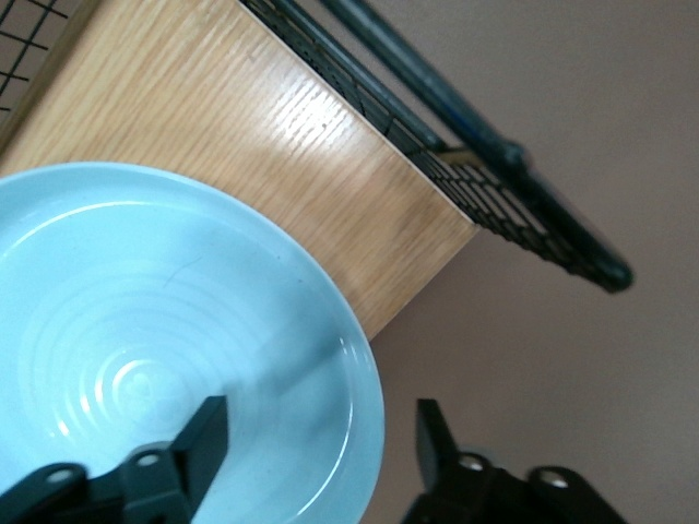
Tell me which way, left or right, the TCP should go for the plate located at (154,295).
Left.

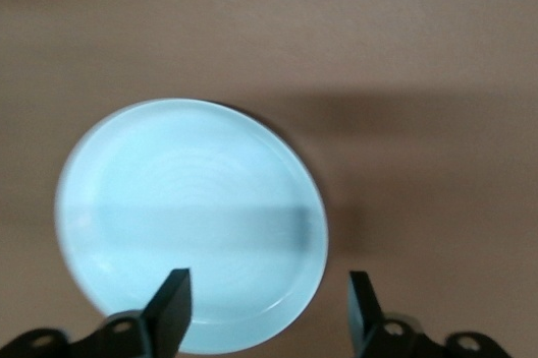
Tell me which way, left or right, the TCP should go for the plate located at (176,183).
Left.

